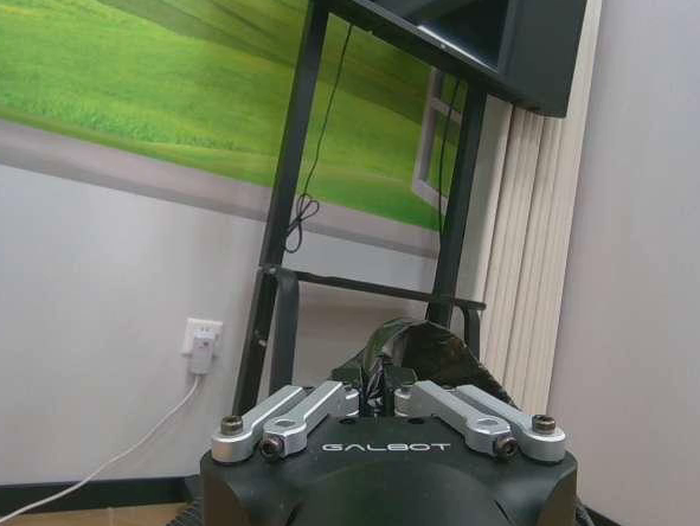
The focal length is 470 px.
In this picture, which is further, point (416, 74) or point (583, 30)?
point (583, 30)

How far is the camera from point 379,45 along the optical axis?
4.244 feet

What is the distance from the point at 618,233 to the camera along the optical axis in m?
1.41

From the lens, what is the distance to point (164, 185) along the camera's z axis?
104.5cm

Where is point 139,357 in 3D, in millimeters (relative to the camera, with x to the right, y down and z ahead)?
(-472, 211, 1036)

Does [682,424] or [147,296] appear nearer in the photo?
[147,296]

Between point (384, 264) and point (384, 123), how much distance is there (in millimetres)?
398

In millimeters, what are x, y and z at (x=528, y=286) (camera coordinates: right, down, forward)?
(546, 71, 1423)

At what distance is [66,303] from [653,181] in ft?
5.09

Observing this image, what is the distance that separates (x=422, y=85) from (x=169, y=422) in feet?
3.72

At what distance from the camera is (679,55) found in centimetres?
134.4

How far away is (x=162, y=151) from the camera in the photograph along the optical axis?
3.414ft

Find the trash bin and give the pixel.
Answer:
[431,348]

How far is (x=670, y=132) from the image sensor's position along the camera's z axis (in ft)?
4.36

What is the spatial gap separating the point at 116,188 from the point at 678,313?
4.701 feet

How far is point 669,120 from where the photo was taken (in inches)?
52.63

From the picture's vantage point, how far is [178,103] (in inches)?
41.37

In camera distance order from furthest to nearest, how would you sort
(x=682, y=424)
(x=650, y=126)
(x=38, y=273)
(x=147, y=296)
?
(x=650, y=126) → (x=682, y=424) → (x=147, y=296) → (x=38, y=273)
